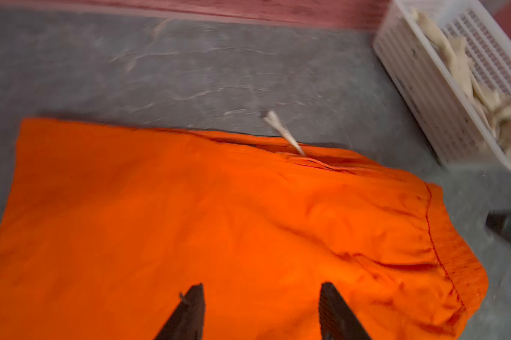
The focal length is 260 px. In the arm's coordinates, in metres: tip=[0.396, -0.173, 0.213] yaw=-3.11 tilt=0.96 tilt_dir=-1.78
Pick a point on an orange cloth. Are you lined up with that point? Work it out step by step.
Orange cloth: pixel (141, 213)
Going straight down, the gripper lands at: (196, 292)
Offset right in the image: about -0.065 m
Offset up in the image: about 0.071 m
Image right, in the arm's axes = (cos(yaw), sin(yaw)) = (cos(-3.11), sin(-3.11)) = (-1.000, -0.032)
Image up, in the arm's axes = (-sin(yaw), cos(yaw)) = (0.032, -1.000)
Move = offset right * image right + offset up * image up = -0.065 * (-1.000, -0.032) + 0.071 * (0.032, -1.000) = (0.067, -0.069) m
Target = tip + move = (0.396, -0.173) + (0.067, -0.069) = (0.463, -0.242) m
Distance to move = sqrt(0.067^2 + (-0.069)^2) = 0.096 m
Lined up (within 0.02 m)? 0.096 >= 0.02, so no
